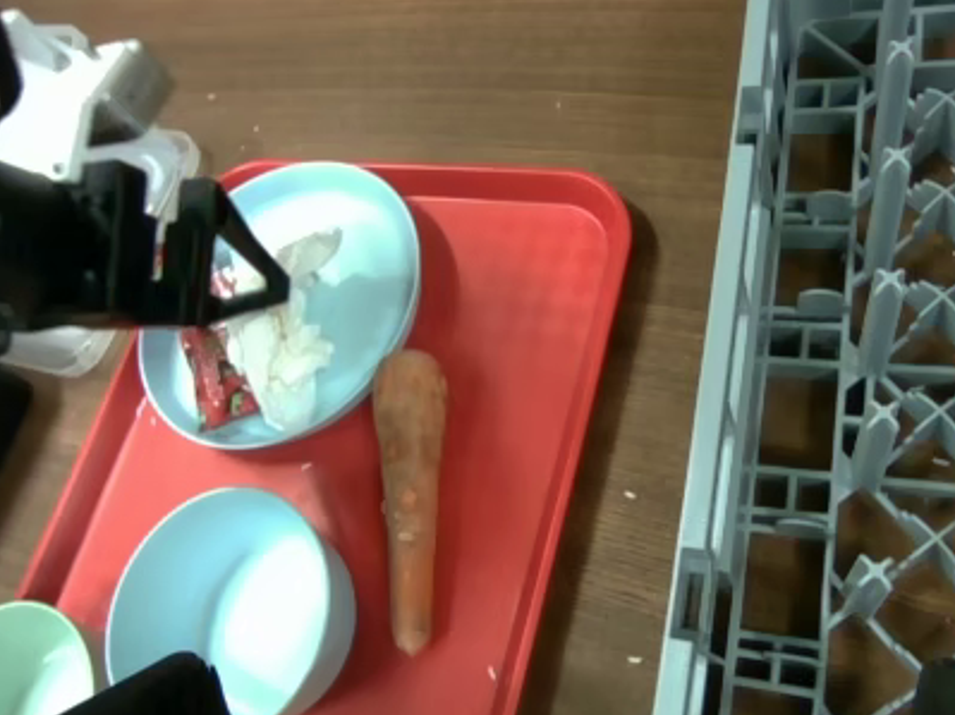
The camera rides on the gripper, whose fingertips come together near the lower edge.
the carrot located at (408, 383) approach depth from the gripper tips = 27.7 cm
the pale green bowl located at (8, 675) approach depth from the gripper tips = 23.7 cm
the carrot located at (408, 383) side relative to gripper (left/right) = left
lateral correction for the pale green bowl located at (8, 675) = left
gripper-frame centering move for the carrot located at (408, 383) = left 7.7 cm, then down 7.5 cm
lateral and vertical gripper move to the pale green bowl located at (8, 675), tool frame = left 29.4 cm, then down 22.6 cm
